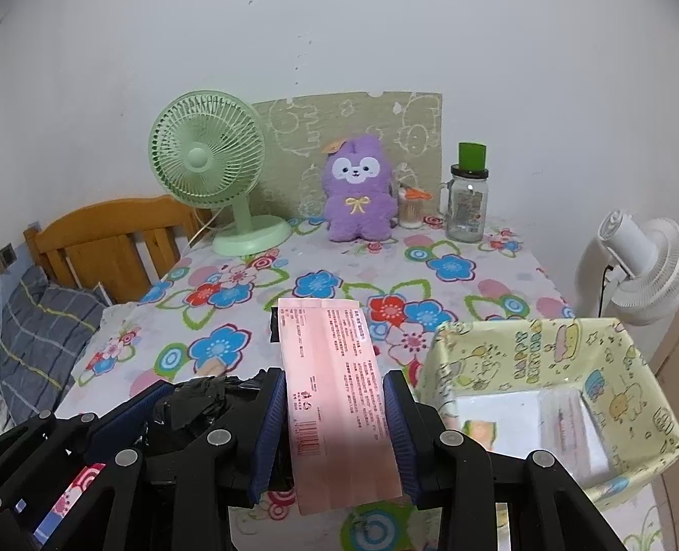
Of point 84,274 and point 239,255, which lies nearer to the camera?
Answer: point 239,255
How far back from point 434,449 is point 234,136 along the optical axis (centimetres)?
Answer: 37.1
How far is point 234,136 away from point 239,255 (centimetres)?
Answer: 23.4
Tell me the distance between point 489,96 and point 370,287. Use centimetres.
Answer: 49.6
